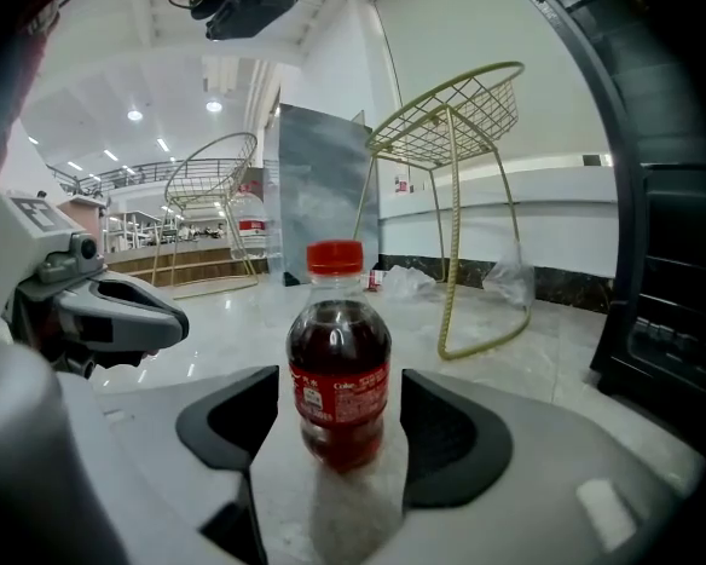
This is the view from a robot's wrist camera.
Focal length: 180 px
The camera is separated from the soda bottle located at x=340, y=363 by 7.7 cm.
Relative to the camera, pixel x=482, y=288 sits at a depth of 59.6 cm.
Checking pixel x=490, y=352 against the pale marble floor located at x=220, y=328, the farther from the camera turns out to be the pale marble floor located at x=220, y=328.
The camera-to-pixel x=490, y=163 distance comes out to 63.6 cm.
